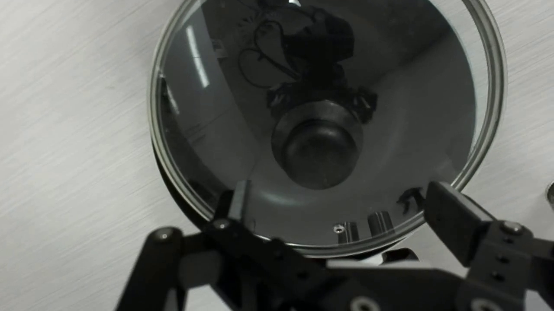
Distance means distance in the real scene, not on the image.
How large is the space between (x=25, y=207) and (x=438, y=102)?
46.9cm

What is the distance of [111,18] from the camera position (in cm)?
31.3

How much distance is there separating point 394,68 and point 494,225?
0.207m

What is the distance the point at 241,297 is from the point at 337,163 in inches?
4.00

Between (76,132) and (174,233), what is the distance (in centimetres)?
31.4

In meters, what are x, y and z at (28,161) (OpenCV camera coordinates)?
(-0.287, 0.006, 0.365)

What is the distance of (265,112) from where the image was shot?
340 mm

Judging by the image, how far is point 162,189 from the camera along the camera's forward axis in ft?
1.228

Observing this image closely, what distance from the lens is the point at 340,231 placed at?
10.74 inches

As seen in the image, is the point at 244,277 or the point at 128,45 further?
the point at 128,45

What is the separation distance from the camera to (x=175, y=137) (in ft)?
0.918

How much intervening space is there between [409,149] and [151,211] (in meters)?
0.299

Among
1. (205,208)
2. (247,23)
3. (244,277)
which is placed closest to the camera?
(244,277)

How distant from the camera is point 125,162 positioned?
1.192ft

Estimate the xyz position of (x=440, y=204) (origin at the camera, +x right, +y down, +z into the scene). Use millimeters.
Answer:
(75, 22, 147)

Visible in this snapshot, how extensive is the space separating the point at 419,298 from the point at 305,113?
13.1 cm

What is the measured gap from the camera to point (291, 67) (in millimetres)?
321

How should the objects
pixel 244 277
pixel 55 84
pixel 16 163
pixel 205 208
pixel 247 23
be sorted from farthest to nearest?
pixel 16 163 > pixel 55 84 > pixel 247 23 > pixel 205 208 > pixel 244 277

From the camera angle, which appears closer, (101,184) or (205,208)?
(205,208)

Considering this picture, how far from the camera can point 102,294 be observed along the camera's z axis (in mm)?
433

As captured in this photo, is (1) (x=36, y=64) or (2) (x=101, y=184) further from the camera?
(2) (x=101, y=184)

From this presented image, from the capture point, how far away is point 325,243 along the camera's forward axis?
27.0cm

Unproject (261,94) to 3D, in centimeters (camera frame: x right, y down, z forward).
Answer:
(-1.8, -6.6, 33.3)
